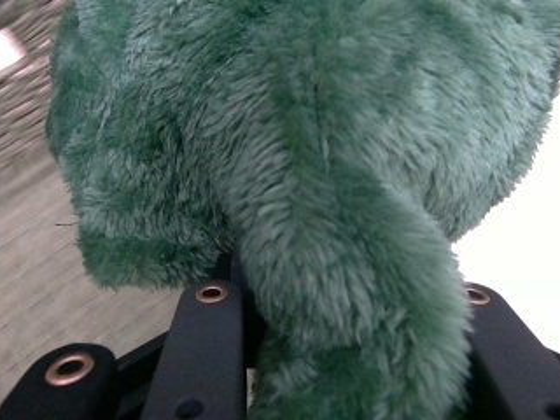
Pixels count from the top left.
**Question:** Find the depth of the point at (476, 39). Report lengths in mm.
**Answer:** It's roughly 81 millimetres from the lens.

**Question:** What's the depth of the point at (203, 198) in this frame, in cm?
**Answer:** About 8.9 centimetres from the camera.

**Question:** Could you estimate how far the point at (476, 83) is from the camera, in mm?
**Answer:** 81 millimetres from the camera.

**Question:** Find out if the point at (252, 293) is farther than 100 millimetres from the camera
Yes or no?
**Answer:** No.

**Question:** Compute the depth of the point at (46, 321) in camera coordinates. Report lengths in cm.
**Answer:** Depth: 25.7 centimetres.

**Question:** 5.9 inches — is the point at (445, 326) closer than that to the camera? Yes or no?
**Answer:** Yes.

